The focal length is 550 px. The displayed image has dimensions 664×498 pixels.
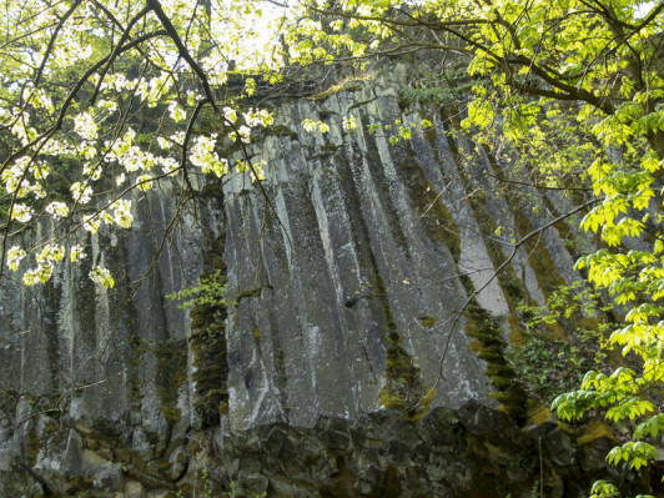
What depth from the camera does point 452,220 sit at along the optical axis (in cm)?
1008

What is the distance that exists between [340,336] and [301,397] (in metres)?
1.21

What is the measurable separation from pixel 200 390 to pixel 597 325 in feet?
22.2

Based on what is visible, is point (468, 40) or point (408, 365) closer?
point (468, 40)

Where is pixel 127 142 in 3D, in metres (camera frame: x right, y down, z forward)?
(-1.68, -0.87, 4.37)

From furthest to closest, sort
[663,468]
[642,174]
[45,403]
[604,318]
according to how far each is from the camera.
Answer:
[45,403] > [604,318] > [663,468] > [642,174]

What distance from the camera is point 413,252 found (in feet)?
32.1

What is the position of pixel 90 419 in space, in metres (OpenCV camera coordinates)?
(-4.49, 3.18, 9.68)

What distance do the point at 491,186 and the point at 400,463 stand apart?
5094mm

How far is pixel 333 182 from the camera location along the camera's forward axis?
1082 cm

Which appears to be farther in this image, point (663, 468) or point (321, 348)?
point (321, 348)

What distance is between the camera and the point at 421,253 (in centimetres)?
975

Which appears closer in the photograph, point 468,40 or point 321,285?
point 468,40

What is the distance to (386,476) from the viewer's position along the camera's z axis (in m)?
8.15

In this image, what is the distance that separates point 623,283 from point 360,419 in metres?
5.06

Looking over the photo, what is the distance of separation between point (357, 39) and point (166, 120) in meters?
4.96

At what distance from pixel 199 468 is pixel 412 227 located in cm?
569

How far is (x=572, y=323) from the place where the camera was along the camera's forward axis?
8912 millimetres

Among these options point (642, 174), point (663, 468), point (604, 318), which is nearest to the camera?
point (642, 174)

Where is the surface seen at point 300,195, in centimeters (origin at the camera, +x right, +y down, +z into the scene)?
(-66, -106, 1091)

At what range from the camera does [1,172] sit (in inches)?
121

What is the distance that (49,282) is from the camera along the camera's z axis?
1147 cm

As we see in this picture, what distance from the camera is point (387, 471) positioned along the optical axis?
8157 mm
